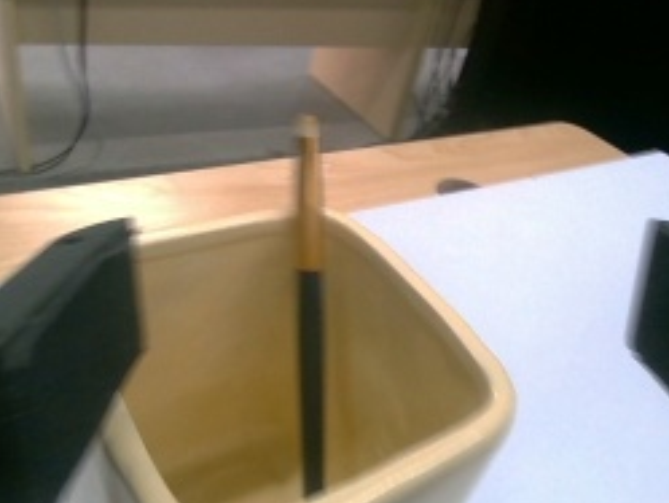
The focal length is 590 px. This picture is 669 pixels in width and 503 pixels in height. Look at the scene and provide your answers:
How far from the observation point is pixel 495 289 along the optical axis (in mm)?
345

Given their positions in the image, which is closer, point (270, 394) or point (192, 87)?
point (270, 394)

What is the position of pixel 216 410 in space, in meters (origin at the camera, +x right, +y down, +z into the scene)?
(-0.038, 0.051, 0.189)

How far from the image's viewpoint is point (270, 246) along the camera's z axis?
6.39 inches

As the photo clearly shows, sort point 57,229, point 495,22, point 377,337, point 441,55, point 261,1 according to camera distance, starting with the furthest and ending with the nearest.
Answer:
point 441,55 > point 261,1 > point 495,22 > point 57,229 > point 377,337

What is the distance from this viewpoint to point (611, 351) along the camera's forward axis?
0.321 meters

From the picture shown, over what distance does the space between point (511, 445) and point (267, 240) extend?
0.162 meters

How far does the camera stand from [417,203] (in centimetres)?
40.4

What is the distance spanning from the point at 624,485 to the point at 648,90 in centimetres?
100.6

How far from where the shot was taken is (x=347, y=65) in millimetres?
2184

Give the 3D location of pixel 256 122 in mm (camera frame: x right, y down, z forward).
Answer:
(-267, -442, 1988)

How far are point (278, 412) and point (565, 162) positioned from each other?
0.444 meters

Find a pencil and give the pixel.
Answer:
(310, 324)

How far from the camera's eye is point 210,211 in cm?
38.2

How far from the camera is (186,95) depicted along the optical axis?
204.0cm

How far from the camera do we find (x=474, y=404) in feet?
0.434

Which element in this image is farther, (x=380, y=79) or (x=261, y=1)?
(x=380, y=79)

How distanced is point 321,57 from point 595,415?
2235mm
